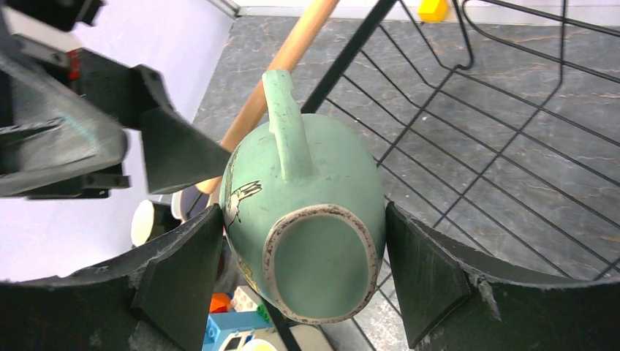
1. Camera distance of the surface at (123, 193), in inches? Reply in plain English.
The surface at (123, 193) lies at roughly 31.6 in from the camera.
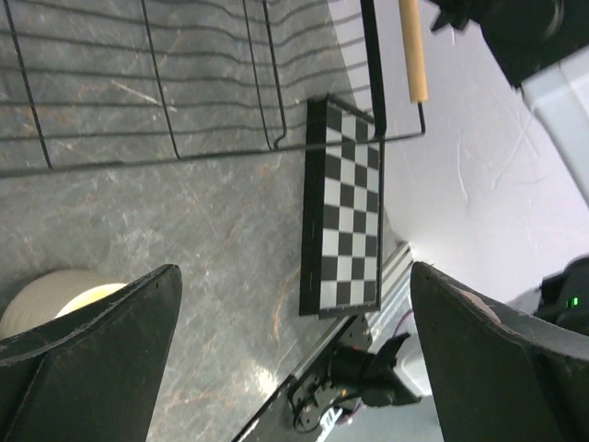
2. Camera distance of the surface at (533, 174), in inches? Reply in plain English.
The surface at (533, 174) lies at roughly 23.7 in from the camera.
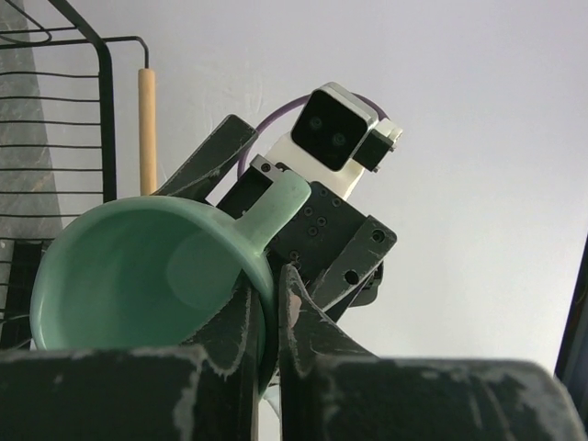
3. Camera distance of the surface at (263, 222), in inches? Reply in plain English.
The surface at (263, 222) lies at roughly 4.9 in from the camera.
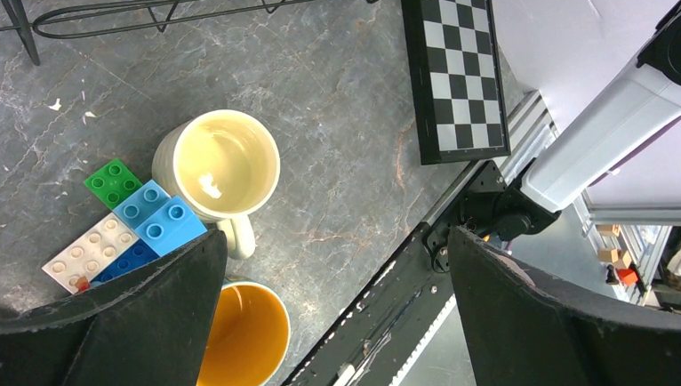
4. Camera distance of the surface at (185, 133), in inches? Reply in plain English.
The surface at (185, 133) lies at roughly 11.8 in from the camera.
